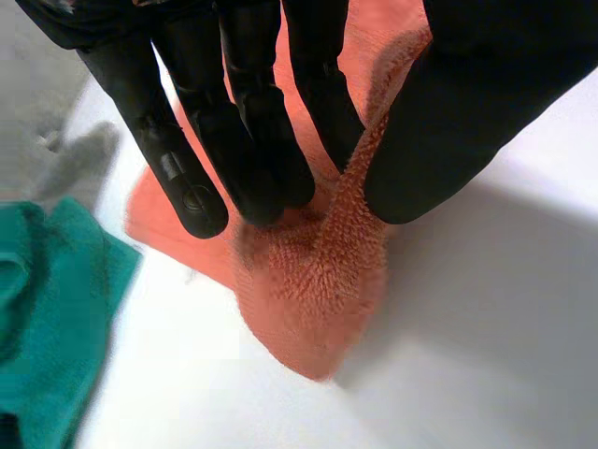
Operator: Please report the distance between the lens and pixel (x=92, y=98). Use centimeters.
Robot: about 60.3 centimeters
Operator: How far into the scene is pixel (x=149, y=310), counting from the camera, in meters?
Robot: about 0.279 meters
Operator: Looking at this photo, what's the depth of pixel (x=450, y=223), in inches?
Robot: about 7.0 inches
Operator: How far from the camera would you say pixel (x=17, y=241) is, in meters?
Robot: about 0.329 meters
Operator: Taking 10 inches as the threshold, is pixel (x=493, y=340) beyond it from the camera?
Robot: no
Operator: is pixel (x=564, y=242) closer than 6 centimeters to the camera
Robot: no
